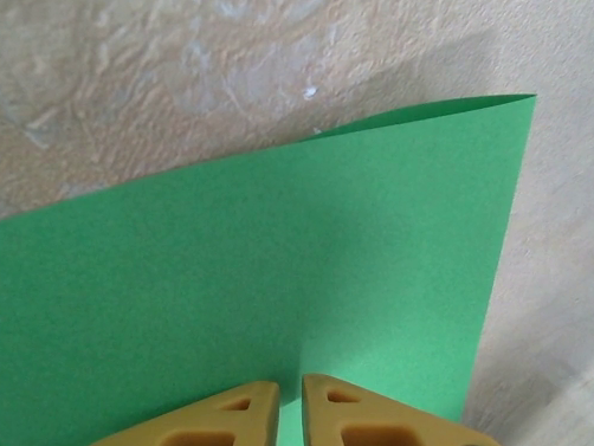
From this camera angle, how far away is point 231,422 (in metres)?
0.07

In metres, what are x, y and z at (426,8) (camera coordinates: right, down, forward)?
(0.021, -0.035, 0.076)

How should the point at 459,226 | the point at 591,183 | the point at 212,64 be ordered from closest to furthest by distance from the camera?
1. the point at 212,64
2. the point at 459,226
3. the point at 591,183

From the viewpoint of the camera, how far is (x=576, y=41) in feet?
0.34

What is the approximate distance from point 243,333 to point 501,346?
9.8 cm

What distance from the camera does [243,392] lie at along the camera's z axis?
3.23 inches

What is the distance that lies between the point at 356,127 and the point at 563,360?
15.6cm

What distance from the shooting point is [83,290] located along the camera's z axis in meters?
0.06

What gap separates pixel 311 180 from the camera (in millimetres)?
73

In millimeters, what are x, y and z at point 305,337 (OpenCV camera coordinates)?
(2, 22, 87)

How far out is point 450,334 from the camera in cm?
11.7

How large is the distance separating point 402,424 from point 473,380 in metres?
0.08

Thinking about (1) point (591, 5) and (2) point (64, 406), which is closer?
(2) point (64, 406)

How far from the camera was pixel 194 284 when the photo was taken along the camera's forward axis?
0.07 m

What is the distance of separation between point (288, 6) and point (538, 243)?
0.337ft

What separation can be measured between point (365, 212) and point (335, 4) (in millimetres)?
34

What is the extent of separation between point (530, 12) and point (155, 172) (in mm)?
79

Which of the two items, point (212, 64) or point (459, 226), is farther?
point (459, 226)

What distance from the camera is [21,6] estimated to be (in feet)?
0.15

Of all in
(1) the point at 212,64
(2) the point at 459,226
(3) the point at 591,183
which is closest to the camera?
(1) the point at 212,64

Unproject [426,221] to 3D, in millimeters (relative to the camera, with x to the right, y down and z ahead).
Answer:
(26, 0, 92)

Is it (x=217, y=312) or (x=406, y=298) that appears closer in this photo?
(x=217, y=312)

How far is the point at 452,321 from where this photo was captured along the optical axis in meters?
0.11
